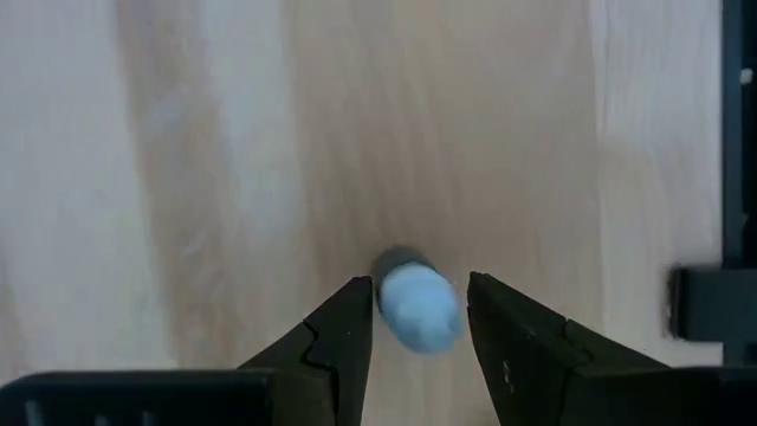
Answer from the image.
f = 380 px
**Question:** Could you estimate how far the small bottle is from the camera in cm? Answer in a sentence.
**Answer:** I'd say 9.8cm.

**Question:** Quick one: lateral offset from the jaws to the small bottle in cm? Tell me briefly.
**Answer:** 0.1cm to the left, approximately.

